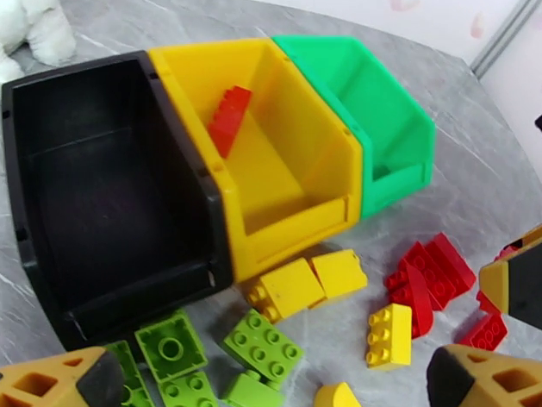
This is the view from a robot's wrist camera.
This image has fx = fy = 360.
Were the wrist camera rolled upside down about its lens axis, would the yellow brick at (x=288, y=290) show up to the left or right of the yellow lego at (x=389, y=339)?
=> Right.
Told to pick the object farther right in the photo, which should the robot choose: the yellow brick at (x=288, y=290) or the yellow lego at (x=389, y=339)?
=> The yellow lego.
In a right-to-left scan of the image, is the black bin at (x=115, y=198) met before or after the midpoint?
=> After.
